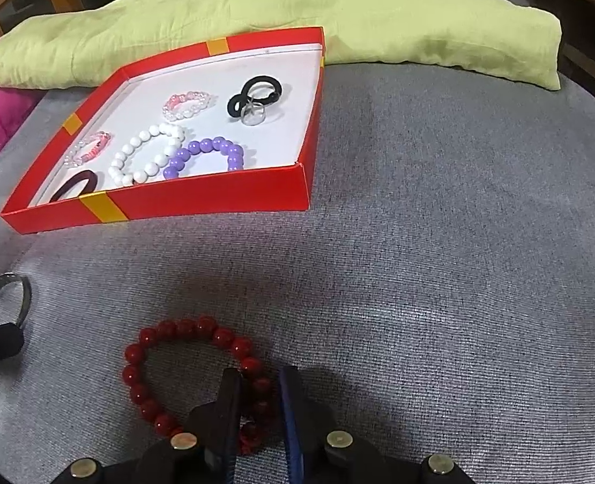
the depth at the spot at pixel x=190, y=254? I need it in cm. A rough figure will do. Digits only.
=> 17
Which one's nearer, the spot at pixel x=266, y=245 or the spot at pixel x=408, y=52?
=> spot at pixel x=266, y=245
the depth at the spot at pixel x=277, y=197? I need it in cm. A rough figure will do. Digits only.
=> 17
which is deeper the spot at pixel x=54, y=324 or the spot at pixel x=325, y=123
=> spot at pixel x=325, y=123
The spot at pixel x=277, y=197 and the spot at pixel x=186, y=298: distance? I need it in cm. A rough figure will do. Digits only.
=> 7
